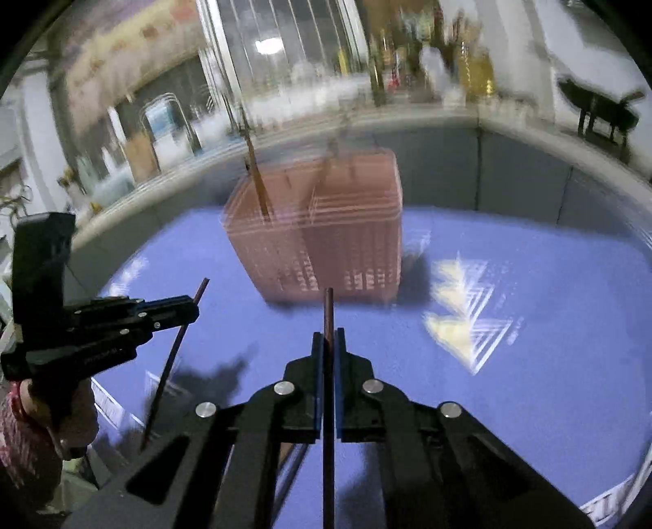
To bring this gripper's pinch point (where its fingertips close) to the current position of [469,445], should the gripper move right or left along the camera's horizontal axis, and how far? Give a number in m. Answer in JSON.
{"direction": "right", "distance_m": 0.040}

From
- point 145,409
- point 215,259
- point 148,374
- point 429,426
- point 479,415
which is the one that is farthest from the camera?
point 215,259

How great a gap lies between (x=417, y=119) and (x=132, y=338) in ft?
2.627

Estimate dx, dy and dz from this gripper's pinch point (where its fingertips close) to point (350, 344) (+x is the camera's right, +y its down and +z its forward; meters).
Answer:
(0.019, 0.024, 0.096)

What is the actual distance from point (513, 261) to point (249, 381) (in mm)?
332

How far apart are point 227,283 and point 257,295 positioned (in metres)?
0.062

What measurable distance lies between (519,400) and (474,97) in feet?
3.488

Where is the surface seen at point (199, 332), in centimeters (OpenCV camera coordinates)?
(-15.7, 6.5, 27.1)

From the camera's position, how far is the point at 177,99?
790 millimetres

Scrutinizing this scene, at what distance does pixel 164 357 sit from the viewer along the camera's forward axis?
25.1cm

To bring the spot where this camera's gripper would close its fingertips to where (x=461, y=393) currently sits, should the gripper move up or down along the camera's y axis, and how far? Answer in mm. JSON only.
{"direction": "down", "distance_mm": 55}

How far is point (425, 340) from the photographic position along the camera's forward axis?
0.209 meters

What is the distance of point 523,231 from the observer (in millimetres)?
290

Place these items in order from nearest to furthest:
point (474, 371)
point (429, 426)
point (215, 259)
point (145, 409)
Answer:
point (429, 426) < point (474, 371) < point (145, 409) < point (215, 259)

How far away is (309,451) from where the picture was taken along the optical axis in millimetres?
161

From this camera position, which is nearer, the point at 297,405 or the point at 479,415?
the point at 297,405

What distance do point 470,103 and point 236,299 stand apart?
1.041 meters

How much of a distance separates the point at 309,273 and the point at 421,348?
0.127 m

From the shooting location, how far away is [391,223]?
0.630 feet

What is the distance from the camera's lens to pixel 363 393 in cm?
7.9

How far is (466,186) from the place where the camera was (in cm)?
75.5

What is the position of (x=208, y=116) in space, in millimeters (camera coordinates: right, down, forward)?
(-601, -817, 953)

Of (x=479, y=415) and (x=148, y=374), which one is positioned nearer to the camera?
(x=479, y=415)

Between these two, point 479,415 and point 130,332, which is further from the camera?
point 479,415

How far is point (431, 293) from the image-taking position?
24.8 cm

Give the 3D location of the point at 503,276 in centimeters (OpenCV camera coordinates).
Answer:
(20.4, -0.3, 24.1)

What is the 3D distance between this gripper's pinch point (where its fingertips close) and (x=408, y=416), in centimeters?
6.7
